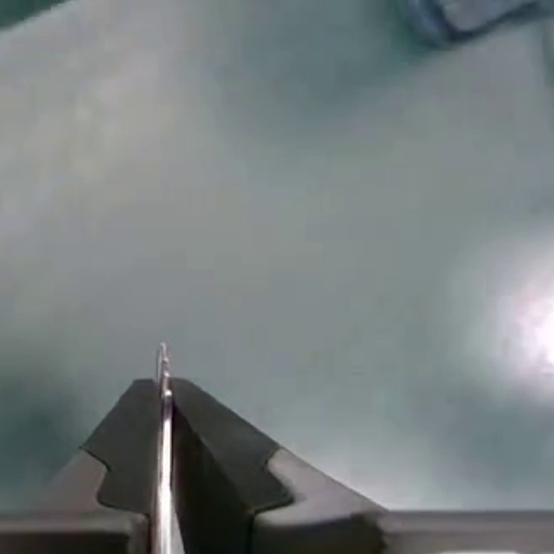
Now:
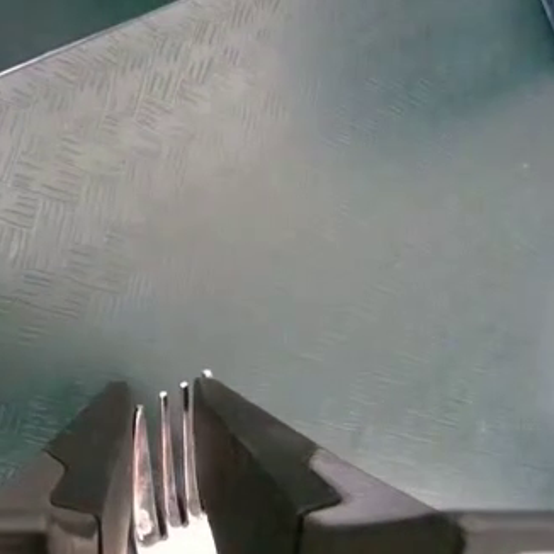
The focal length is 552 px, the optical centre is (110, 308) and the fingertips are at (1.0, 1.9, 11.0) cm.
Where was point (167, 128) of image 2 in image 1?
[68, 130]
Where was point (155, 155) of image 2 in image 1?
[61, 158]
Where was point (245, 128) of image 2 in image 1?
[142, 126]
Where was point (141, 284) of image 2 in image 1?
[63, 290]
